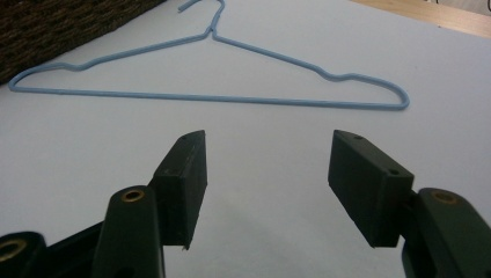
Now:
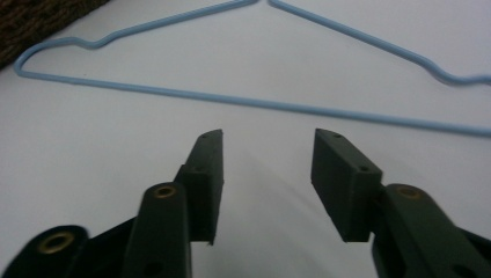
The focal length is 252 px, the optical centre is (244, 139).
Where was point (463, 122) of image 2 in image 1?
[341, 100]
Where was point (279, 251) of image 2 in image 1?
[218, 188]
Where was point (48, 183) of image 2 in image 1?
[33, 163]
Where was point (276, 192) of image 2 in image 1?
[216, 152]
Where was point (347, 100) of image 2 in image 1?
[267, 92]
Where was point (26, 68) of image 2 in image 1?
[19, 85]
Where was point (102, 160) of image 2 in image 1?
[81, 143]
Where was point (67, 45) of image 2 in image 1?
[56, 69]
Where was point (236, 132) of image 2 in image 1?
[188, 117]
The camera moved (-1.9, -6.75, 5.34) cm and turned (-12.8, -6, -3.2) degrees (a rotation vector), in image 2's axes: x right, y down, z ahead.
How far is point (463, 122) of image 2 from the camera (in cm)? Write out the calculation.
In image 1: (341, 100)
Lens distortion: small
Without the rotation = (341, 100) rotated by (12.8, 6, 3.2) degrees = (384, 43)
Shift in x = 384 − 463 = -79 px
Pixels from centre = 384 − 244 = 140 px
Depth = (focal length × move right − pixels from centre × move ahead) ÷ shift = (252 × (-1.9) − 140 × 5.34) ÷ (-79) = (-478.8 − 747.6) ÷ (-79) = -1226.4 ÷ (-79) = 15.5 cm
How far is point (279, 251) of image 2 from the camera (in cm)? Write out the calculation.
In image 1: (218, 188)
Lens distortion: small
Without the rotation = (218, 188) rotated by (12.8, 6, 3.2) degrees = (244, 130)
Shift in y = 130 − 251 = -121 px
Pixels from centre = 130 − 139 = -9 px
Depth = (focal length × move down − pixels from centre × move ahead) ÷ shift = (252 × (-6.75) − (-9) × 5.34) ÷ (-121) = (-1701 − (-48.06)) ÷ (-121) = -1652.94 ÷ (-121) = 13.7 cm
